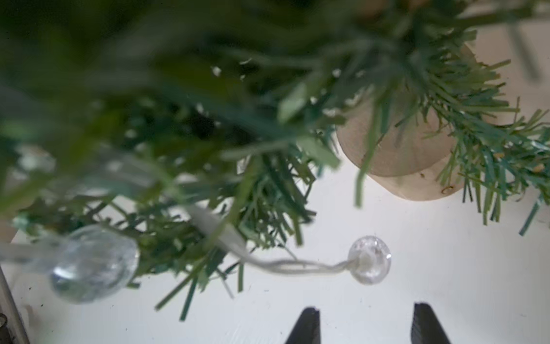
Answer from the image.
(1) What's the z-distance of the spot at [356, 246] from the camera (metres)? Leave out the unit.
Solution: 0.224
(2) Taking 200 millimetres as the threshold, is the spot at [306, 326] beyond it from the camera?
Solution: no
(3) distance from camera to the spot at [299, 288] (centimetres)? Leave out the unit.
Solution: 24.9
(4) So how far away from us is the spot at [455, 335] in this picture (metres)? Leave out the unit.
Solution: 0.171
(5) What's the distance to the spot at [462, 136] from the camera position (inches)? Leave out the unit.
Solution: 4.6
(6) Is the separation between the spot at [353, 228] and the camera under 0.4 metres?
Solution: yes
